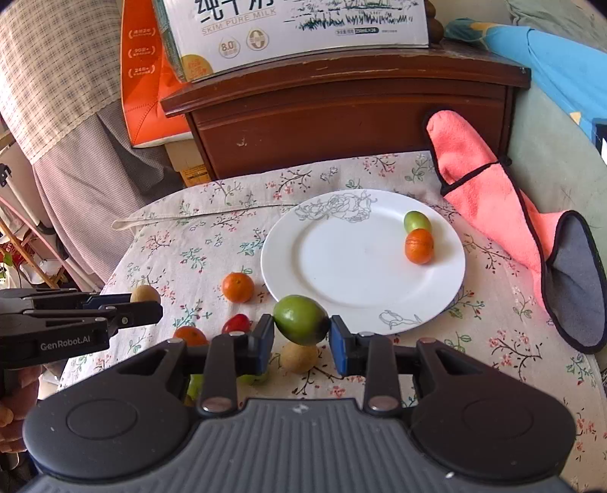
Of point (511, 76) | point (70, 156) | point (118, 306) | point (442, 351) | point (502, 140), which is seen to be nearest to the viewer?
point (442, 351)

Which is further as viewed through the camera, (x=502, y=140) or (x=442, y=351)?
(x=502, y=140)

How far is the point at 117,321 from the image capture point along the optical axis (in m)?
0.15

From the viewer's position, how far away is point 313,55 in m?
0.29

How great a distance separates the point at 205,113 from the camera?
1.088ft

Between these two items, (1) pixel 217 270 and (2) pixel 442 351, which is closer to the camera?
(2) pixel 442 351

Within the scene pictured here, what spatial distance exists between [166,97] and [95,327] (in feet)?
1.09

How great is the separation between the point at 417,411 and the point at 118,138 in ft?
2.01

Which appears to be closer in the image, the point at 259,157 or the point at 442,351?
the point at 442,351

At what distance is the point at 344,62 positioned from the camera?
0.26 meters

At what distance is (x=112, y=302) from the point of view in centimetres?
20.2

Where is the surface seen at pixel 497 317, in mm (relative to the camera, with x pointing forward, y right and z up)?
(205, 178, -55)

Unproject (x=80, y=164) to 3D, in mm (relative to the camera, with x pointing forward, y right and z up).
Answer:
(429, -452, 189)

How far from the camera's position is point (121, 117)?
43.7 centimetres

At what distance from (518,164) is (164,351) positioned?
44.0 cm

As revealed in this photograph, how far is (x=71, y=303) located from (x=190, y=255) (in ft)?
0.57

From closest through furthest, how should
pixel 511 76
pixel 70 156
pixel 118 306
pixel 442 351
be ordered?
pixel 442 351 → pixel 118 306 → pixel 511 76 → pixel 70 156

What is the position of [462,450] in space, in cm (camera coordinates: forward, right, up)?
(3.7, 3.1, -3.7)

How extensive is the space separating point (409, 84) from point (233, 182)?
26.5 cm

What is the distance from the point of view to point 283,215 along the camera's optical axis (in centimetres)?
32.7

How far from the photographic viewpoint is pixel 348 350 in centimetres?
9.8

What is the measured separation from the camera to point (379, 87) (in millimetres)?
284

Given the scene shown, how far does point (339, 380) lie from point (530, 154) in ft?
1.18
